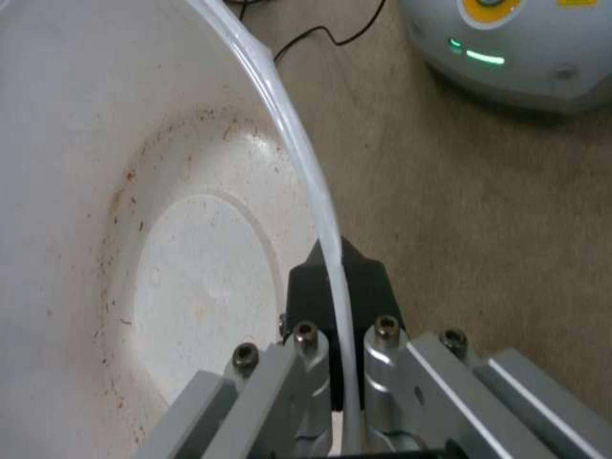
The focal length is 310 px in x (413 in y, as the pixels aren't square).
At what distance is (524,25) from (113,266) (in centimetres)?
52.7

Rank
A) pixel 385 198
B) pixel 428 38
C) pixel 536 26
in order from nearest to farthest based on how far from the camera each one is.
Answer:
pixel 536 26
pixel 428 38
pixel 385 198

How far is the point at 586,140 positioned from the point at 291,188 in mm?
662

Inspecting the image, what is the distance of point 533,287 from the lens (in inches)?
23.56

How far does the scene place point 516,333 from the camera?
2.000 ft

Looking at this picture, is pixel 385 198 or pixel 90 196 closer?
pixel 90 196

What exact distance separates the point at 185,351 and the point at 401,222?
639 millimetres

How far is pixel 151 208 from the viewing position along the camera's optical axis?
8.08 inches

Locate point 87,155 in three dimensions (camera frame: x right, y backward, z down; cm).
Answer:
(-13.3, -18.9, -3.6)

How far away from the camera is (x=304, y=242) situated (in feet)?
0.56

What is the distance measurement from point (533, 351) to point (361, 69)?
622 millimetres

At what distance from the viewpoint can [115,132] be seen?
19.0cm

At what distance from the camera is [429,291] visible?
70.8cm

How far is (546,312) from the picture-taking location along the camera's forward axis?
58.4cm

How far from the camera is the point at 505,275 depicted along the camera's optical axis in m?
0.63

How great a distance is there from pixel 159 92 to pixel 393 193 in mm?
661

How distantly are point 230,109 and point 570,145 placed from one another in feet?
2.22

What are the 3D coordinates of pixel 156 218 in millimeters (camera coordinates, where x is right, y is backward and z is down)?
(-98, -205, -8)

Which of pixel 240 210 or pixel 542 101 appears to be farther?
pixel 542 101

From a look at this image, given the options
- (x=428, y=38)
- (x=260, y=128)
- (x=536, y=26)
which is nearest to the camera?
(x=260, y=128)

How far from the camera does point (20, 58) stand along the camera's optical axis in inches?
6.09

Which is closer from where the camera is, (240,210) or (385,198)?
(240,210)

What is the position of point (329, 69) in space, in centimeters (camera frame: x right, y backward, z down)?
(6.9, -89.2, -35.3)
